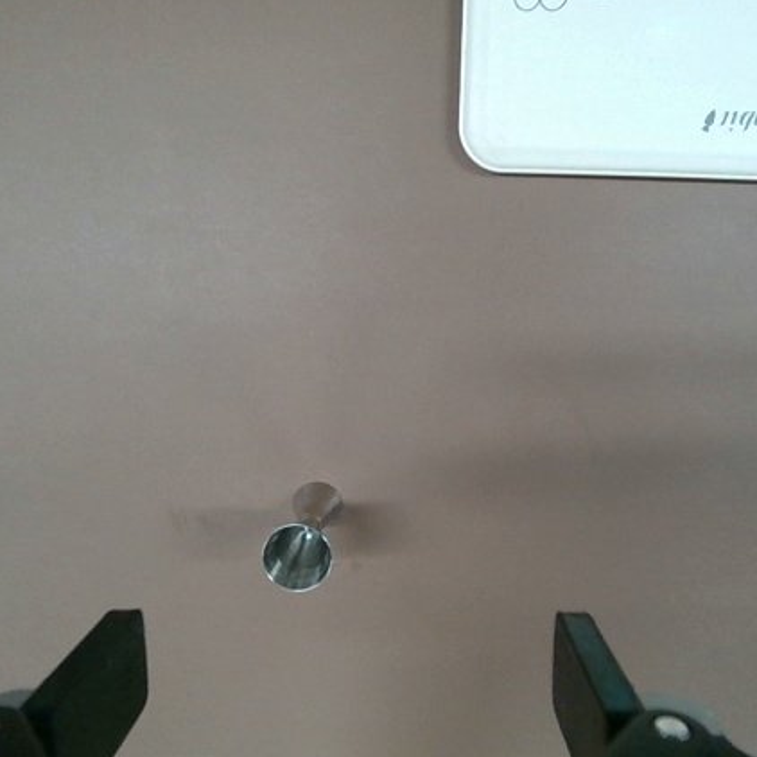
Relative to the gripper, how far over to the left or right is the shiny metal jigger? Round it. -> left by 6 centimetres
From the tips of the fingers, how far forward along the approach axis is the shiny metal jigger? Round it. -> about 31 centimetres
